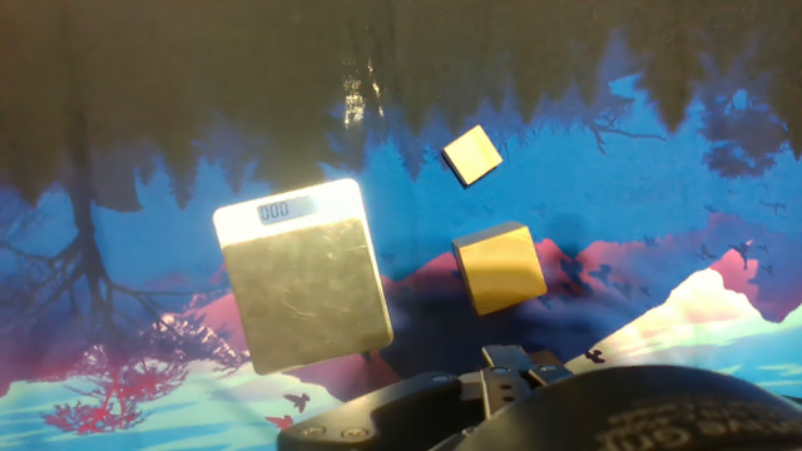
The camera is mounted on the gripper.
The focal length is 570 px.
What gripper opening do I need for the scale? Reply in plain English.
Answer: To grasp the scale, the gripper must open about 10.3 cm.
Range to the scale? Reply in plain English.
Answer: In camera coordinates, the scale has a depth of 40.6 cm.
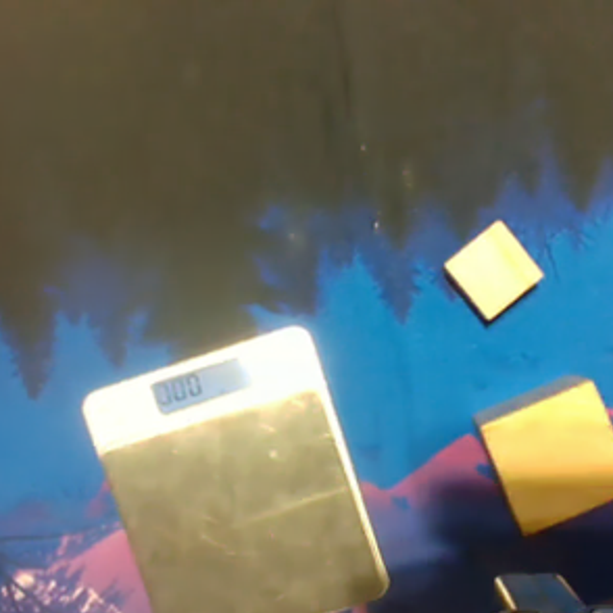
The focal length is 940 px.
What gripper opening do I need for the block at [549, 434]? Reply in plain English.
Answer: To grasp the block at [549, 434], the gripper must open about 4.8 cm.
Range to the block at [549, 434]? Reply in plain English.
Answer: In camera coordinates, the block at [549, 434] has a depth of 37.5 cm.
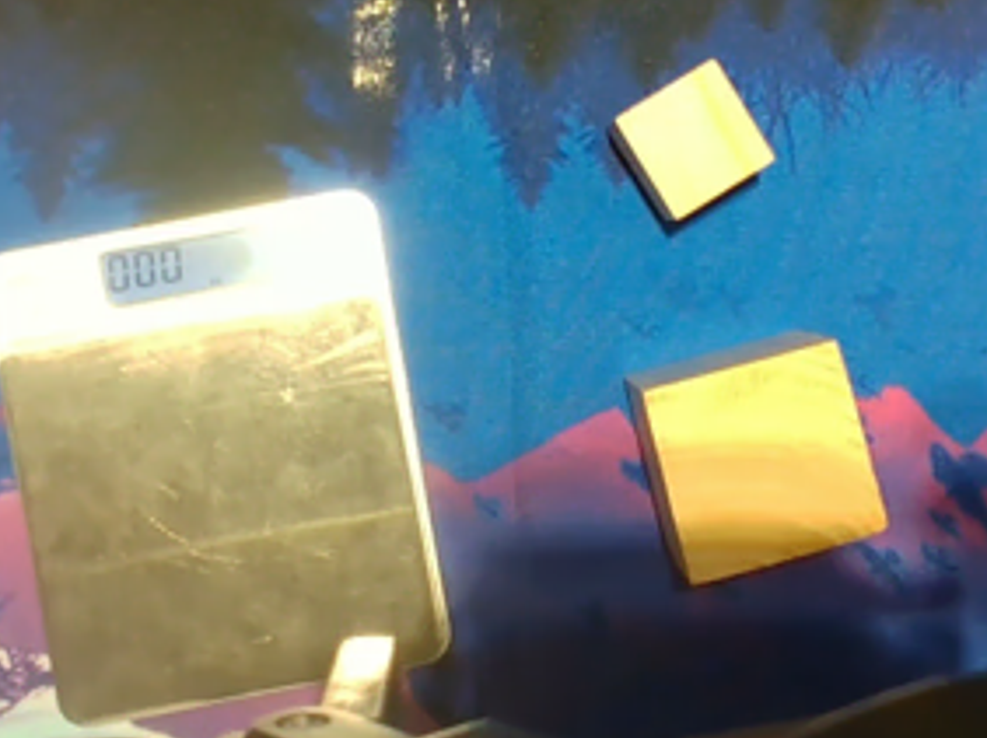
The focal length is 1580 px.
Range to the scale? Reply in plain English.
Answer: In camera coordinates, the scale has a depth of 41.4 cm.
